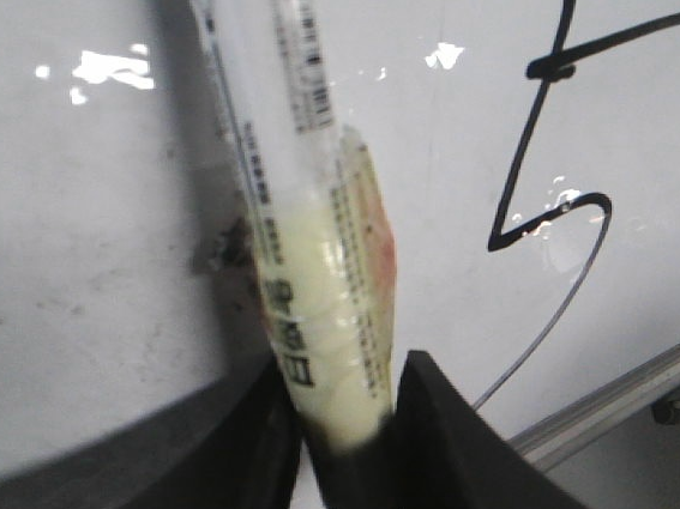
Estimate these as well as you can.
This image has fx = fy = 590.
Distance (the marker near (313, 260), the board near (73, 260)) (inches)	1.5
distance camera to the marker near (313, 260) (inches)	3.2
point (16, 223) / point (138, 350) distance (inches)	1.2
distance camera to the board near (73, 260) (inches)	3.6
nearest pick (point (138, 350), point (188, 441))	point (188, 441)
viewer distance to point (120, 18) (inches)	3.1
larger camera distance point (79, 73) or point (368, 141)	point (368, 141)
point (280, 321) depth estimate (inches)	3.5
